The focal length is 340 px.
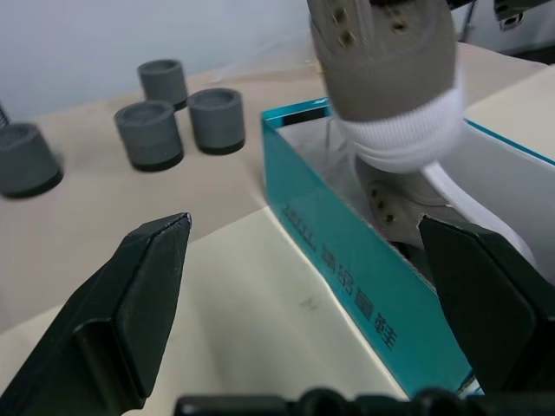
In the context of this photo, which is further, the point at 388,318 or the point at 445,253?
the point at 388,318

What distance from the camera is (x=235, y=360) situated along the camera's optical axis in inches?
8.31

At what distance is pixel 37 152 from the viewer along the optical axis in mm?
345

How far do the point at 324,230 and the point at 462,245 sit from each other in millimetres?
148

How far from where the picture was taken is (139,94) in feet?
1.715

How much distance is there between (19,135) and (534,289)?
0.420 metres

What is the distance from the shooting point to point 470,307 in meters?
0.077

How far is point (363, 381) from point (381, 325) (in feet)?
0.115

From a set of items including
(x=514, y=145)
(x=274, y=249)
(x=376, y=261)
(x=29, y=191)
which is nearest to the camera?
(x=376, y=261)

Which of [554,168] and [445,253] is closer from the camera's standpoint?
[445,253]

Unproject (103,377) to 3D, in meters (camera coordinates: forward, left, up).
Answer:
(0.061, 0.031, -0.031)

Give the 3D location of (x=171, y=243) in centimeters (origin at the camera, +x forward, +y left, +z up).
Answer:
(8.7, 2.7, -0.9)

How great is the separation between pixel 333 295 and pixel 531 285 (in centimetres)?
18.7

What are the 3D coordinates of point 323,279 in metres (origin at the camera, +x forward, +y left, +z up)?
(0.255, -0.034, -0.053)

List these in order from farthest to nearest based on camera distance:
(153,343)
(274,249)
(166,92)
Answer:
(166,92), (274,249), (153,343)

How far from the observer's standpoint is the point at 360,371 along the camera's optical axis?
8.00 inches

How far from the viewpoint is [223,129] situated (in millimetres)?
378

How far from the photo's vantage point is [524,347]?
6.2 centimetres

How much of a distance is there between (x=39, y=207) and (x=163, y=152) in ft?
0.435

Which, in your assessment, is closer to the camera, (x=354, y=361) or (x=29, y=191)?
(x=354, y=361)

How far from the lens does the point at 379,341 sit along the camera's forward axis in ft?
0.677

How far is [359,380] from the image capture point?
7.85 inches

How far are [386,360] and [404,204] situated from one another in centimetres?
9.7
